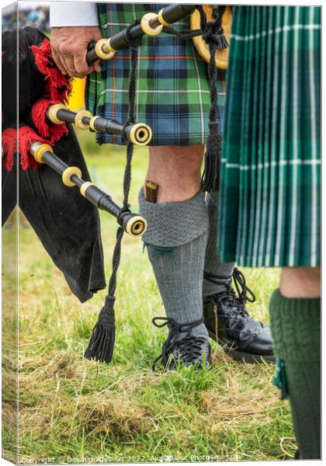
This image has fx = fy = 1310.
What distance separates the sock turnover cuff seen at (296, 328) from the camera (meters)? 2.356
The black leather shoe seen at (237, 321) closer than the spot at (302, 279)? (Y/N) N
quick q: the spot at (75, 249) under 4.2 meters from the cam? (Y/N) Y
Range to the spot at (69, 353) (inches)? 118.9
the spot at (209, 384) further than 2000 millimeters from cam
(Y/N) Y
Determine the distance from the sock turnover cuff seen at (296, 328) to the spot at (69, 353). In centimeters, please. 81.2
